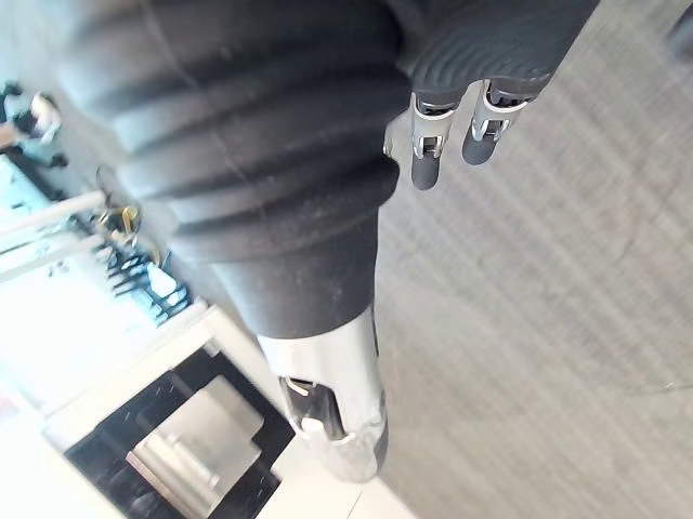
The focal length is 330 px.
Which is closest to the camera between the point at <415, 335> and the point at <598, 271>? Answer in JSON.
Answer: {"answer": "point at <598, 271>"}
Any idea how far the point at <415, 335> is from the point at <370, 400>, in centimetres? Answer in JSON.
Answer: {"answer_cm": 85.9}
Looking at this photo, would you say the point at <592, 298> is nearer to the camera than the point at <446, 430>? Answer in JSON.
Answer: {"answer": true}
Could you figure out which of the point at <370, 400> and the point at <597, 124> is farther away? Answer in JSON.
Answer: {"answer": "point at <597, 124>"}
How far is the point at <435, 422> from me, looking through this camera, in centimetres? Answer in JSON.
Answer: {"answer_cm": 100.9}
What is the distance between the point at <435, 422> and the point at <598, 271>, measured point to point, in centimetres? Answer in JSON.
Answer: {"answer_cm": 64.8}
